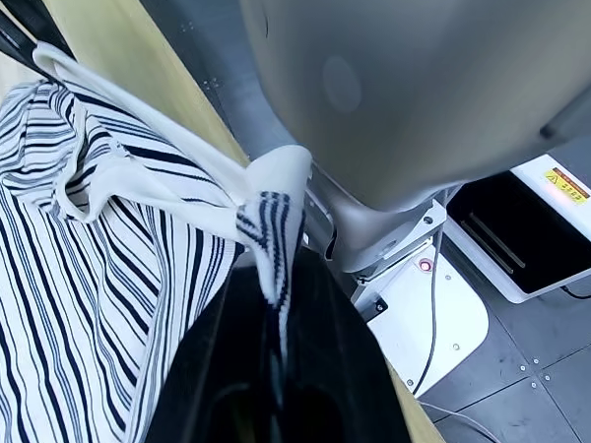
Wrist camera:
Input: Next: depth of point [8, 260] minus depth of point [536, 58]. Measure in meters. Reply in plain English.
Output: Estimated 0.110 metres.
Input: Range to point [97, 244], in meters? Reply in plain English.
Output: Roughly 0.188 metres.
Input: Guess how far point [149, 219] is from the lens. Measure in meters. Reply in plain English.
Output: About 0.183 metres from the camera.
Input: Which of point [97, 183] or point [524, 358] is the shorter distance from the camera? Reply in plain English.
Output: Point [97, 183] is closer.
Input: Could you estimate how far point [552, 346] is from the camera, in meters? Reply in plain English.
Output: The camera is 0.775 metres from point [552, 346].
